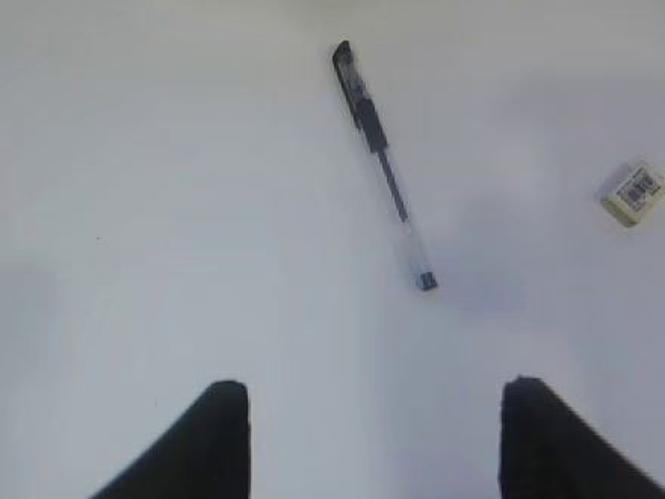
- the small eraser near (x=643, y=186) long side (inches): 1.4
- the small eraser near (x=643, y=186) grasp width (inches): 0.9
